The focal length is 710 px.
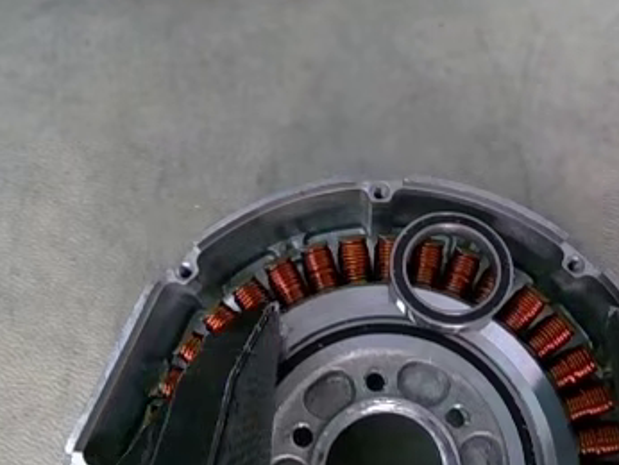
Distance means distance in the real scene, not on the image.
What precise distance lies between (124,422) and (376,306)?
0.04 m

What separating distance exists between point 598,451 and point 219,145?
90mm

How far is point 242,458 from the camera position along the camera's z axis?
79 millimetres

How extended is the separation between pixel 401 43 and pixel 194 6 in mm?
46

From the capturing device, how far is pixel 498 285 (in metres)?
0.11

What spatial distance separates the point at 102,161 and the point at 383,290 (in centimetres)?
6.5

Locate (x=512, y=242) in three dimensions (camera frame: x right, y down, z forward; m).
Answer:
(0.034, 0.002, 0.115)

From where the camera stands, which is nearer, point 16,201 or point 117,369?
point 117,369

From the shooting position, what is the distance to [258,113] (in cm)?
14.7

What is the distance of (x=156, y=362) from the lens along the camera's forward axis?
117 millimetres

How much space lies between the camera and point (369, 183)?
117 mm

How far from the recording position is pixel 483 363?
0.353 feet

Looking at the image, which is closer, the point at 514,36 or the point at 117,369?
the point at 117,369

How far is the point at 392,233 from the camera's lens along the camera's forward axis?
0.391ft

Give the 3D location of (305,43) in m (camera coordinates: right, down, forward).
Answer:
(-0.001, -0.041, 0.153)

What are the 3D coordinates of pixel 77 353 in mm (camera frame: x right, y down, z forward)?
(-41, 22, 130)

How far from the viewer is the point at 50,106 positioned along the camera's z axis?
0.15 meters

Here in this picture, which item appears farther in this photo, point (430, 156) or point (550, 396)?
point (430, 156)

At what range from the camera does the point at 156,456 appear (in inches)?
2.82

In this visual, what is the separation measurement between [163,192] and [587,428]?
3.46 inches

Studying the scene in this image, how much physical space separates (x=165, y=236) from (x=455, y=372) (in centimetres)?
6.2
